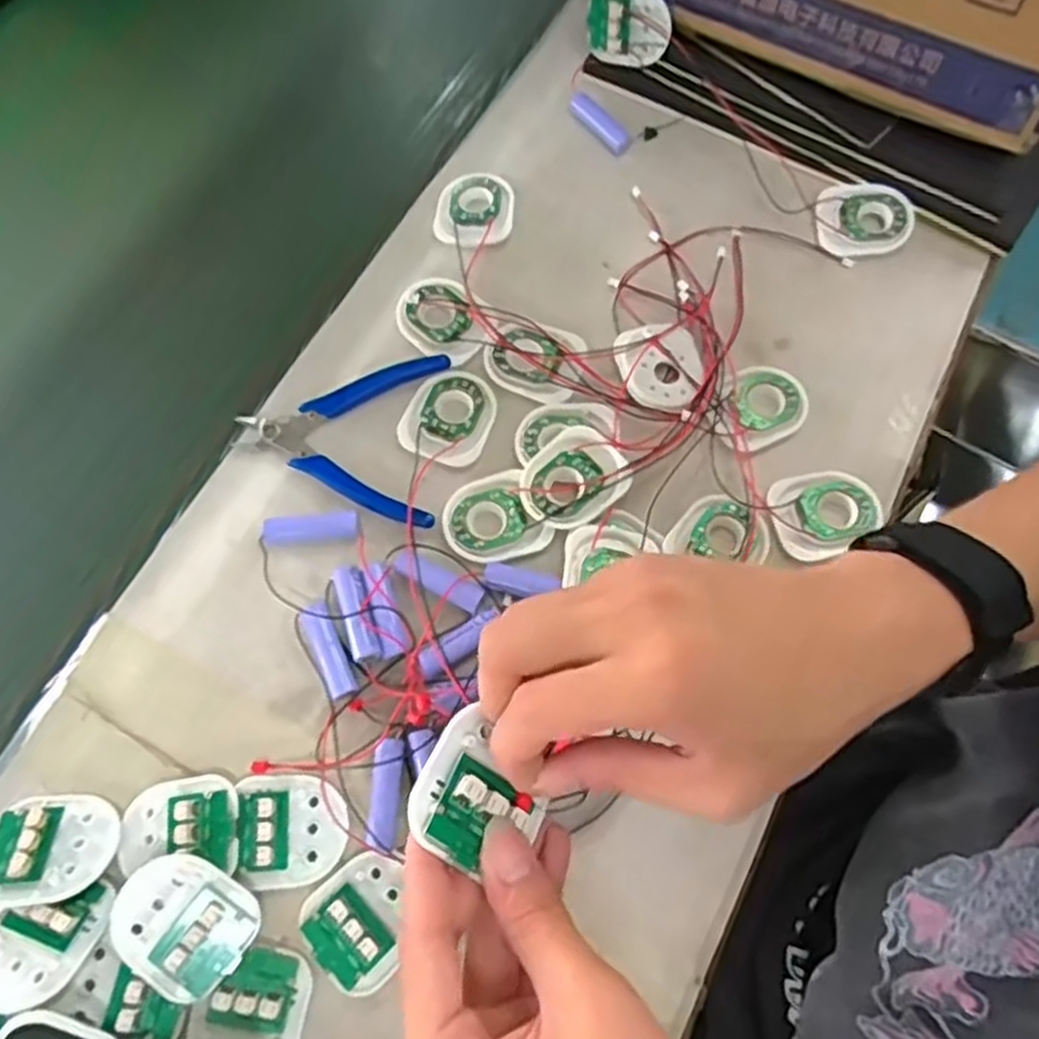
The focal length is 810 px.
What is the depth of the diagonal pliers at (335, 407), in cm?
45.9
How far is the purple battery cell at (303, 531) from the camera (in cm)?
43.5
